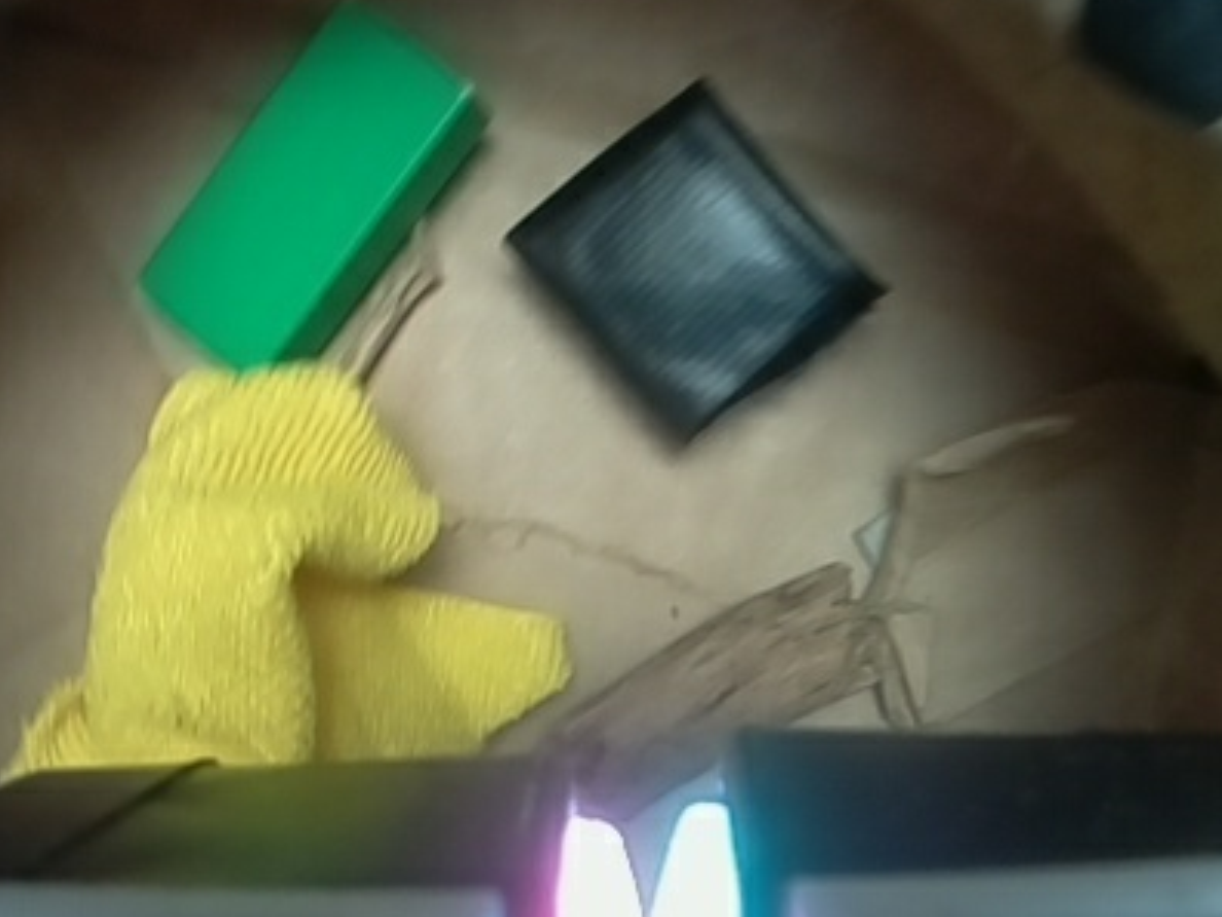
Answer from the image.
Question: What does the green block measure lengthwise?
Options: 62 mm | 102 mm
Answer: 62 mm

Question: How wide do my fingers need to spread to hold the green block?
Options: 32 mm | 15 mm | 69 mm | 7 mm
Answer: 32 mm

Question: Judging from the image, how far is the black box at x=695, y=254 from the green block at x=310, y=177?
Options: 32 mm | 15 mm | 7 mm | 65 mm
Answer: 65 mm

